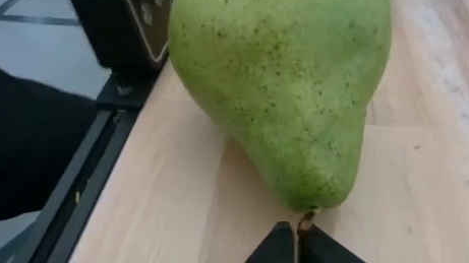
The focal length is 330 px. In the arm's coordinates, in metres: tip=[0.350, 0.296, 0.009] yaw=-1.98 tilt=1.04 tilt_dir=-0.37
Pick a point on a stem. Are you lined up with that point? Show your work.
Stem: at (306, 215)
Where the gripper would land if it went straight down: (293, 235)
Gap right in the picture ≈ 0.005 m
Gap up in the picture ≈ 0.004 m
Picture right, in the arm's axes = (cos(yaw), sin(yaw)) = (cos(-1.98), sin(-1.98)) = (-0.398, -0.917)
Picture up, in the arm's axes = (-sin(yaw), cos(yaw)) = (0.917, -0.398)
Move = gap right × picture right + gap up × picture up = 0.005 × (-0.398, -0.917) + 0.004 × (0.917, -0.398) = (0.002, -0.006) m
Goal = tip + move = (0.350, 0.296) + (0.002, -0.006) = (0.352, 0.290) m
Length of the move = √(0.002² + (-0.006)²) = 0.006 m
Lined up (within 0.02 m)? 0.006 < 0.02, so yes
